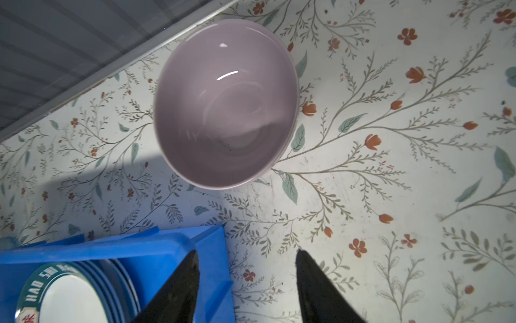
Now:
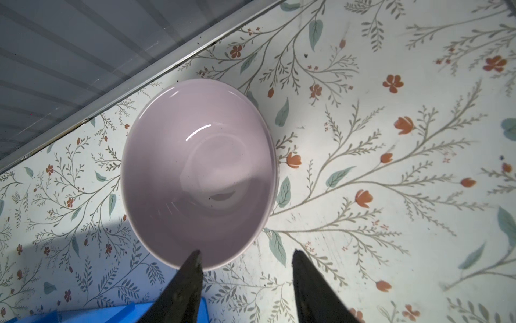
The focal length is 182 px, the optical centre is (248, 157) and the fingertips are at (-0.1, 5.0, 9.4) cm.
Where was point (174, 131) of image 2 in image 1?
[200, 77]
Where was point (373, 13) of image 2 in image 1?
out of view
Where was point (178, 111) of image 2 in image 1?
[205, 57]
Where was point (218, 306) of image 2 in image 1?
[232, 241]
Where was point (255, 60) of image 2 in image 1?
[277, 16]
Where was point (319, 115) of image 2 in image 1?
[335, 67]
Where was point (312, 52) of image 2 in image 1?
[333, 7]
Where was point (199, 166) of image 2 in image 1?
[218, 113]
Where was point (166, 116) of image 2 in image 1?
[193, 61]
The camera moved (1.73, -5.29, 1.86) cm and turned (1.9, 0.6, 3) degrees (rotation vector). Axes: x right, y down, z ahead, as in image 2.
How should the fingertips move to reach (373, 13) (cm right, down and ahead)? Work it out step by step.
Same point in image 1: out of view, so can't triangulate
Estimated depth ≈ 18.5 cm
Right of the camera ≈ 12.8 cm
Down from the camera ≈ -13.8 cm
From the fingertips = (right, down, depth) − fingertips = (12.8, -13.8, 18.5) − (-0.1, 5.0, 9.4) = (12.9, -18.8, 9.1) cm
Between the fingers? no
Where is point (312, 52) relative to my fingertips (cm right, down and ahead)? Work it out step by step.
Same point in image 1: (333, 7)
Lens distortion: small, but non-square pixels can throw off triangulation
Estimated depth ≈ 20.0 cm
Right of the camera ≈ 7.1 cm
Down from the camera ≈ -10.9 cm
From the fingertips = (right, down, depth) − fingertips = (7.1, -10.9, 20.0) − (-0.1, 5.0, 9.4) = (7.2, -15.9, 10.6) cm
Between the fingers? no
